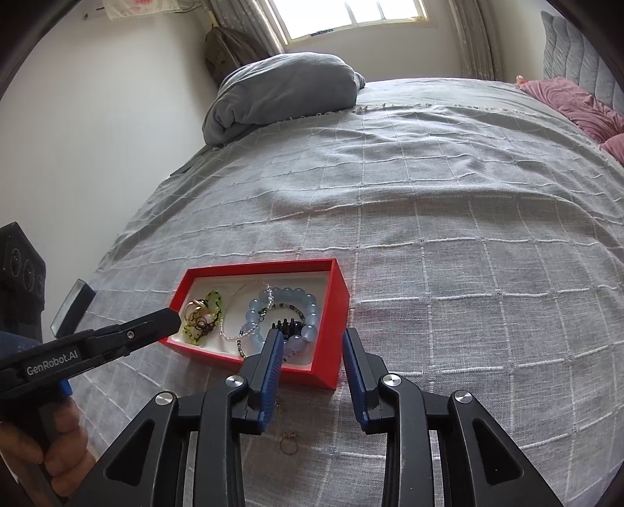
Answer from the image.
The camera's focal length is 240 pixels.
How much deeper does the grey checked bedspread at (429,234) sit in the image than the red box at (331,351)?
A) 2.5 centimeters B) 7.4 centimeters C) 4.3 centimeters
B

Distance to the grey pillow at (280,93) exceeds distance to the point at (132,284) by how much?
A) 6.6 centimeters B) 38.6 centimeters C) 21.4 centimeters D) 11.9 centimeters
C

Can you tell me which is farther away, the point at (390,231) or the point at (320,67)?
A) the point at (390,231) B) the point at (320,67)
B

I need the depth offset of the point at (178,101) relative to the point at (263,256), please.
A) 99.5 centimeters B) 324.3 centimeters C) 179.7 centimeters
A

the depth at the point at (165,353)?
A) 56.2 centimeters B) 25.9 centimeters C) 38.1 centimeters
B

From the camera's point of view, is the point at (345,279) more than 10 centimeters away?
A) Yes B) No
A

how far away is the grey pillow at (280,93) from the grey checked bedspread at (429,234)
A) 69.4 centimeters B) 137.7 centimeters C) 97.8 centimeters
A

